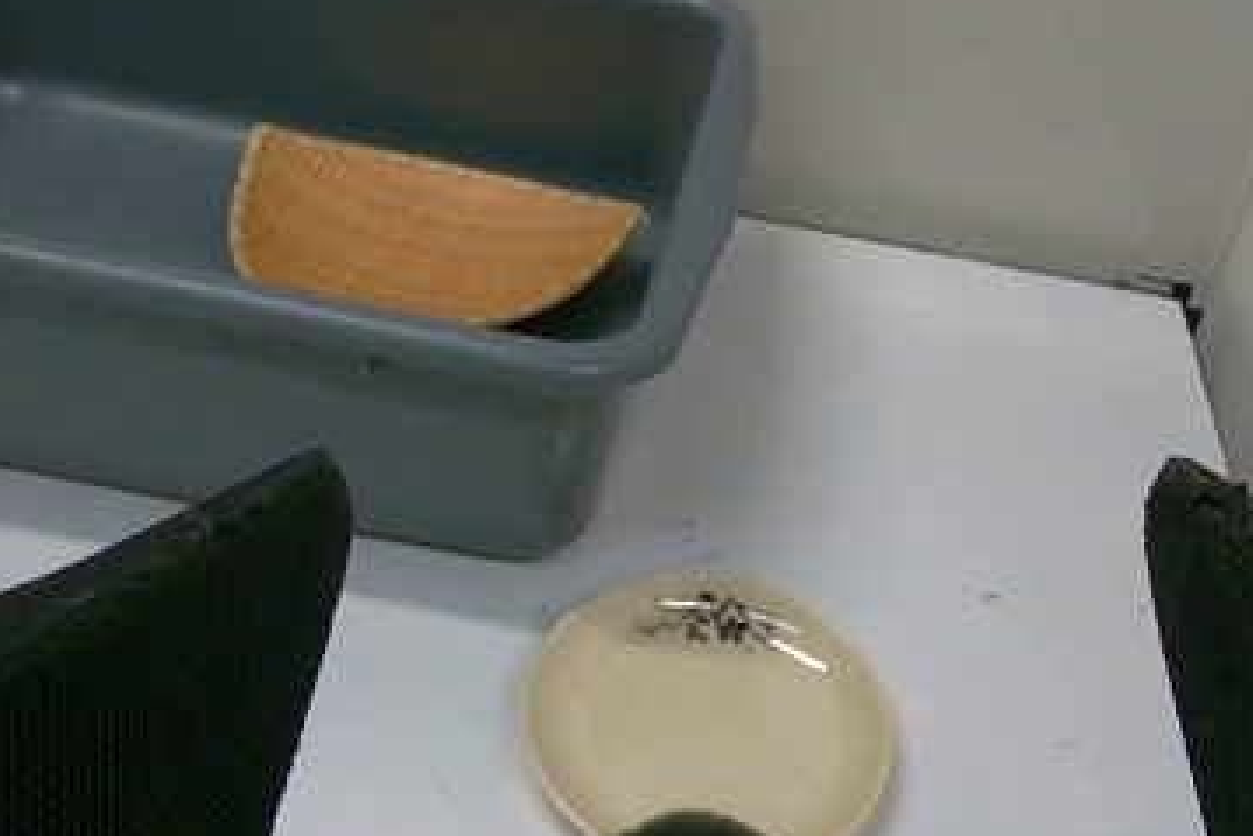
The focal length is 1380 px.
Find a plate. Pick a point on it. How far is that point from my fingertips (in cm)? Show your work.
Where the fingertips would meet: pixel (743, 485), depth ~ 14.9 cm
Plate: pixel (705, 729), depth ~ 56.2 cm
Ahead = object depth - fingertip depth = 56.2 - 14.9 = 41.3 cm
Right of the fingertips ~ -3.2 cm
Down from the fingertips ~ 15.3 cm
Total distance = sqrt(ahead**2 + right**2 + down**2) = sqrt(41.3**2 + (-3.2)**2 + 15.3**2) = 44.2 cm
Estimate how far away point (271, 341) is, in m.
0.530
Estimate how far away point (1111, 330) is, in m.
0.859
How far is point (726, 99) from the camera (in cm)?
69.4
